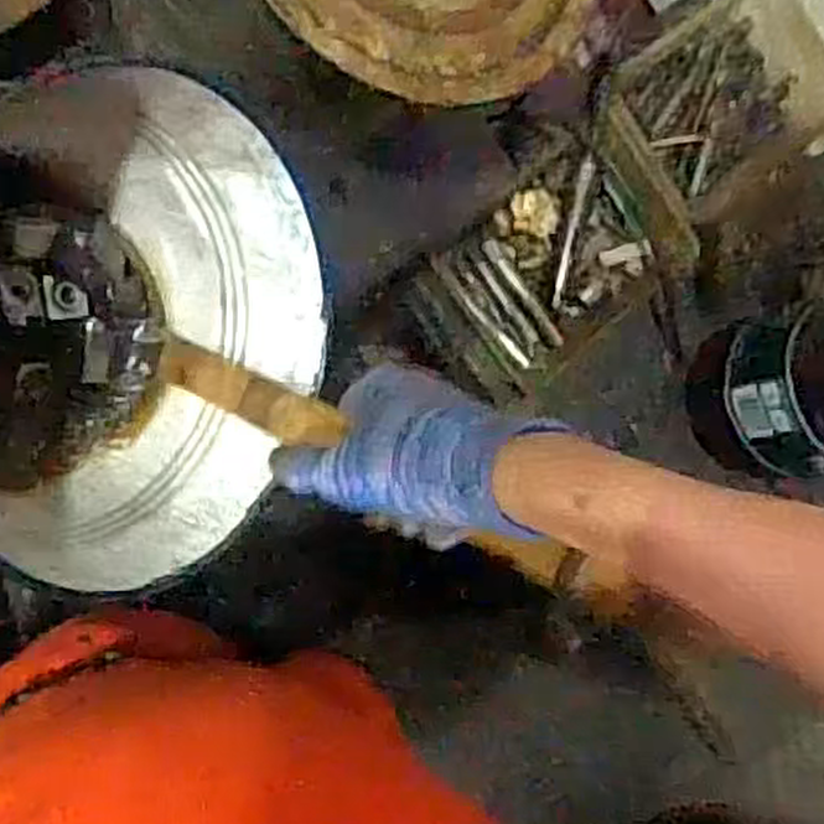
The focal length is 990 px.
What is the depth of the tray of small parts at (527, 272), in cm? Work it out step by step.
Endpoints: (428, 364), (632, 194)
Real size ≈ 26.2 cm
Size in the image = √((632 - 428)² + (364 - 194)²) = 266 px
Distance = focal length × real size / size in the image = 990 × 26.2 / 266 = 97.5 cm
